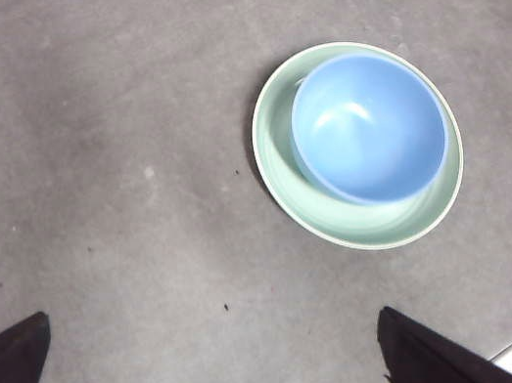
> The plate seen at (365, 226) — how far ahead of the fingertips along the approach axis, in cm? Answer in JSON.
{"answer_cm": 27.0}
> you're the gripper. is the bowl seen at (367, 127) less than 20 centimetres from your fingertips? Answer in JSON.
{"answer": false}
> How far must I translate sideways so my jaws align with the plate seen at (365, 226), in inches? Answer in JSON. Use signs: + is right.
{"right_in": 5.3}
